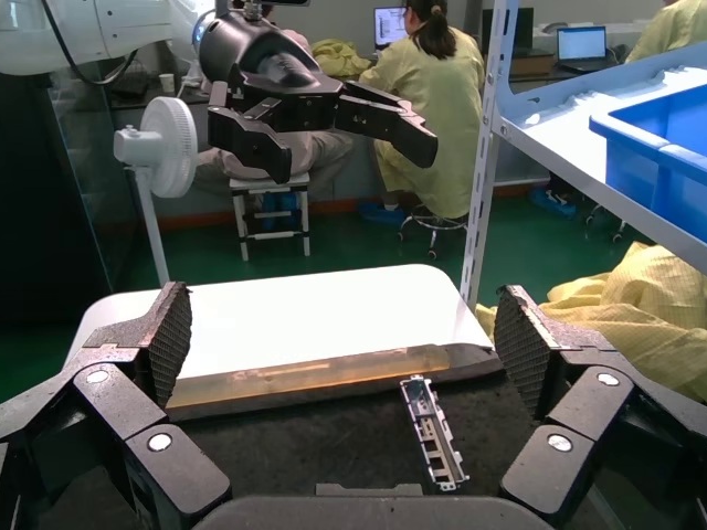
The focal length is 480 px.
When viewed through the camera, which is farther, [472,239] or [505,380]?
[472,239]

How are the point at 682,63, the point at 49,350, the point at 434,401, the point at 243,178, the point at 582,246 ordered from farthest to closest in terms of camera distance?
the point at 582,246 → the point at 243,178 → the point at 49,350 → the point at 682,63 → the point at 434,401

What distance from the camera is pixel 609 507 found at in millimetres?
451

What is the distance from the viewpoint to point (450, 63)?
2097mm

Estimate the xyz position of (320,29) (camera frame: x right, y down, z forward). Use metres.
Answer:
(-0.192, -1.364, 2.784)

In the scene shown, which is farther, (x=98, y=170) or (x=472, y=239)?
(x=98, y=170)

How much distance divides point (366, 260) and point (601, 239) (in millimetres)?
1310

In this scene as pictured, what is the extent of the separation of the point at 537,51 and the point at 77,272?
2.63 m

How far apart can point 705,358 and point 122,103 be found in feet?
8.54

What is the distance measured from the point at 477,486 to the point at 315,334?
294mm

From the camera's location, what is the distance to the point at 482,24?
282.0 cm

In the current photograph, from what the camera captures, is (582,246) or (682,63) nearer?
(682,63)

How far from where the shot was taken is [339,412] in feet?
1.75

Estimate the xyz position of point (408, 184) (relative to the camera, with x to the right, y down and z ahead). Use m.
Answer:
(0.269, -0.401, 2.449)

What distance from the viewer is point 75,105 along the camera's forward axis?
5.698 feet

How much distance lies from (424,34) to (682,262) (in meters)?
1.72

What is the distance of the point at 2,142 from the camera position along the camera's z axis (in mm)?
1469

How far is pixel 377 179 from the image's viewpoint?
2865 millimetres

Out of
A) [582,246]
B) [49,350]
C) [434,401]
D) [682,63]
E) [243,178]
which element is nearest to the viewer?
[434,401]

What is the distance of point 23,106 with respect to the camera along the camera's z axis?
4.686 ft

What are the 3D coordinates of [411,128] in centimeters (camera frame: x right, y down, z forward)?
(3.9, -9.3, 33.2)

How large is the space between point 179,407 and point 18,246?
5.060 ft

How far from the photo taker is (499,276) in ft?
7.81
